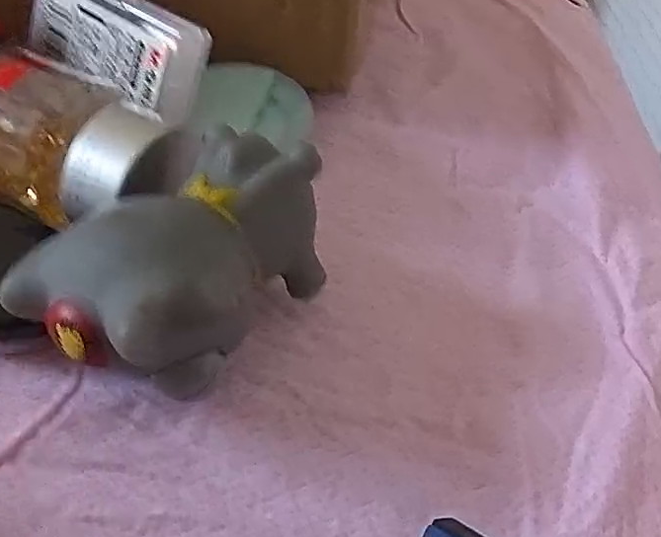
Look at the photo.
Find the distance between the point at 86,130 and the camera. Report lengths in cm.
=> 18.7 centimeters.
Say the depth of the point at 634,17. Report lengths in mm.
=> 910 millimeters.
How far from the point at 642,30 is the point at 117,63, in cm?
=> 85.1 centimeters.
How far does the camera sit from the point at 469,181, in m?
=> 0.262 meters.
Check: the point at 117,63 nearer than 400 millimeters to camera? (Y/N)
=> Y.
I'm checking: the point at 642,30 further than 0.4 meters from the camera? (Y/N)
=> Y.
